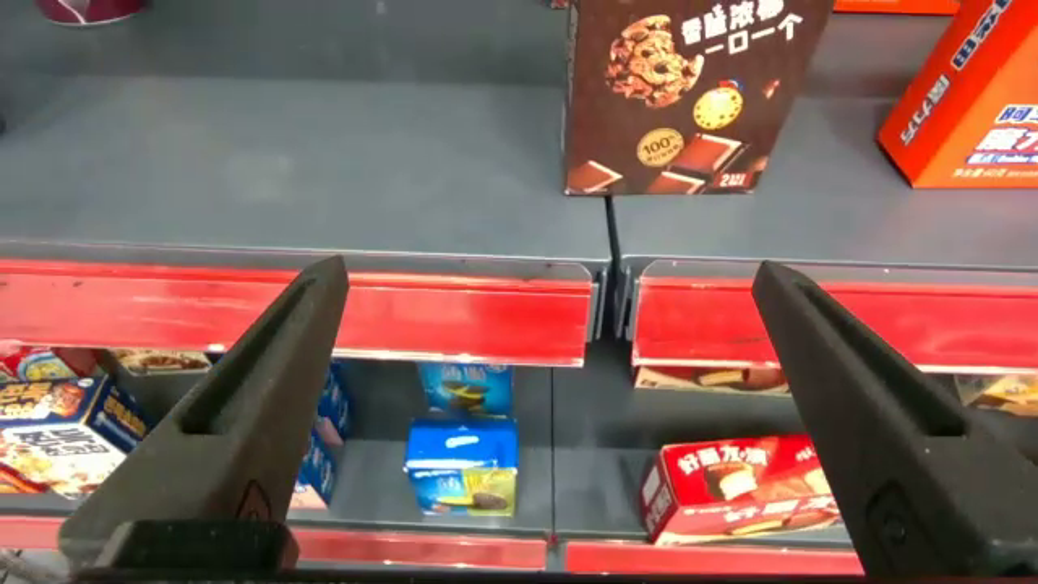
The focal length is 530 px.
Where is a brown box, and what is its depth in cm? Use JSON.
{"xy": [690, 98], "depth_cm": 21.0}
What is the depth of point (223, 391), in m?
0.083
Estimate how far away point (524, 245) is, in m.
0.229
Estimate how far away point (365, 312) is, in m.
0.229
